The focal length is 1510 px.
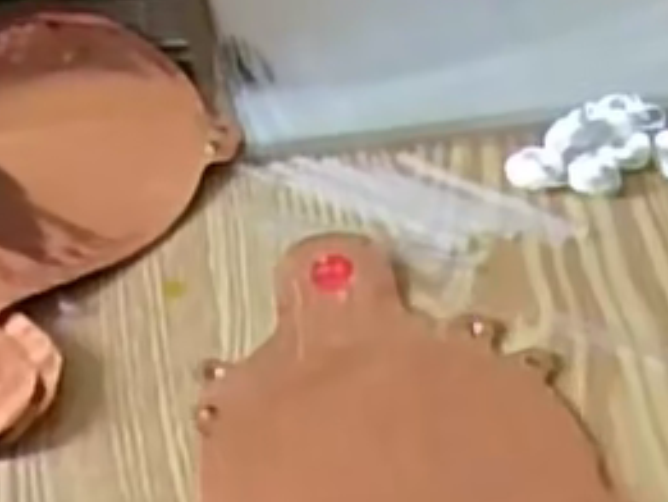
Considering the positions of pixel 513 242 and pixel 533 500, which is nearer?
pixel 533 500

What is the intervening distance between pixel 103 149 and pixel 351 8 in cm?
13.1

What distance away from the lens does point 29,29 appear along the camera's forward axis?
1.955 feet

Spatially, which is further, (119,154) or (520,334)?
(119,154)

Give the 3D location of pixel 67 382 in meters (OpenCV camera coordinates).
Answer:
(-0.086, 0.042, 0.504)

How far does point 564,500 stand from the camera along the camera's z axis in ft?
1.531

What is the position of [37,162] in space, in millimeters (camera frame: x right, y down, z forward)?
(-113, -34, 589)

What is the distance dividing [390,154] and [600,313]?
113 millimetres

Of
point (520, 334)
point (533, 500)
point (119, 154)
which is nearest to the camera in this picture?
point (533, 500)

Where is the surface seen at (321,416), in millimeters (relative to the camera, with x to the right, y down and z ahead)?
(-4, 53, 489)

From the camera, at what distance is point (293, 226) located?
55.8 cm

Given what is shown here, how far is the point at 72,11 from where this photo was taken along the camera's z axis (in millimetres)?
596

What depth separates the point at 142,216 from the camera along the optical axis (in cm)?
55.8

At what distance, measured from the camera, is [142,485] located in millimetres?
475

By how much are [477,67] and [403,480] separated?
0.216m

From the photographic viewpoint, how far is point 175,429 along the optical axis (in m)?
0.489

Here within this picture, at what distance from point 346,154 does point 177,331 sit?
110 mm

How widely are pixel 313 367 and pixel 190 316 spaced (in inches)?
1.93

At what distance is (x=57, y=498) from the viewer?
472 millimetres

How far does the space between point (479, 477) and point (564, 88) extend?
0.676 ft

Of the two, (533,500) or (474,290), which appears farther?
(474,290)

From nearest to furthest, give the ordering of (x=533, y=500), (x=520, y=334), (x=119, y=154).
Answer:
1. (x=533, y=500)
2. (x=520, y=334)
3. (x=119, y=154)

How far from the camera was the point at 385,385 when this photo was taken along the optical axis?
1.634 feet
